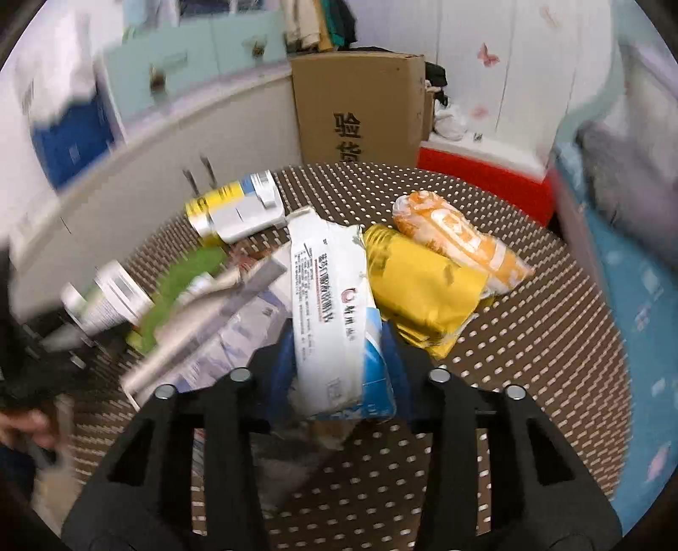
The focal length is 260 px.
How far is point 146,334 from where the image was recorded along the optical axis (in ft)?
0.53

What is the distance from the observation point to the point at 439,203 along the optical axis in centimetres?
19.5

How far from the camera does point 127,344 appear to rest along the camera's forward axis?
0.16m

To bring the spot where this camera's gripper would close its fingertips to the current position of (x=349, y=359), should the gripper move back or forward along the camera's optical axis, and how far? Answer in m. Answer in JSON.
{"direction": "back", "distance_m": 0.037}

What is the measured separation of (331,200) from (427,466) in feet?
0.86

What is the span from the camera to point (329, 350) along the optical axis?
0.313ft

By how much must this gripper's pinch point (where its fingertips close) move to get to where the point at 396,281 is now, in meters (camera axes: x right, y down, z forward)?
(0.033, -0.024, 0.027)

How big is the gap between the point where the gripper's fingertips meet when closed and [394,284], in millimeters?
47

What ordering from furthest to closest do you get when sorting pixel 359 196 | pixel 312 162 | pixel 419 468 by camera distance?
pixel 312 162 > pixel 359 196 > pixel 419 468

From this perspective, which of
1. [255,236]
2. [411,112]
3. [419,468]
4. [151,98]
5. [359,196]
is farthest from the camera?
[411,112]

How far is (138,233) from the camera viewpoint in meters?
0.51

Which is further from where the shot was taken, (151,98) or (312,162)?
(312,162)

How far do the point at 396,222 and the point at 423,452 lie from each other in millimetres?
164

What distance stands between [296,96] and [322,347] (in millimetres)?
1018

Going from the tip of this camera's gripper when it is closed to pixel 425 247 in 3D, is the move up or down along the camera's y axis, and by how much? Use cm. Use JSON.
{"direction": "up", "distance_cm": 4.5}

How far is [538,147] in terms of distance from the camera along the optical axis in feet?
3.58

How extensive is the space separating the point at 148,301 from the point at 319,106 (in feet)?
3.00

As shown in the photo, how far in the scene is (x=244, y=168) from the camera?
798mm

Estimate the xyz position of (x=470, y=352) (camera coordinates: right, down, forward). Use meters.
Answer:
(0.092, 0.065, 0.160)

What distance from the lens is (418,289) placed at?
5.90 inches

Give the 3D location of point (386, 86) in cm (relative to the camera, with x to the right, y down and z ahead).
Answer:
(15.0, -57.0, 70.6)

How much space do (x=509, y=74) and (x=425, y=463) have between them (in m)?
1.61

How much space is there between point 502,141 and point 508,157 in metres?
0.24

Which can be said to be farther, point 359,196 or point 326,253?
point 359,196

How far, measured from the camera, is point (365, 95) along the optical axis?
2.489 ft

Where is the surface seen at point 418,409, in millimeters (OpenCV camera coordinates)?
(22, 43, 64)

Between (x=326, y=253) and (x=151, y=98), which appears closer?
(x=326, y=253)
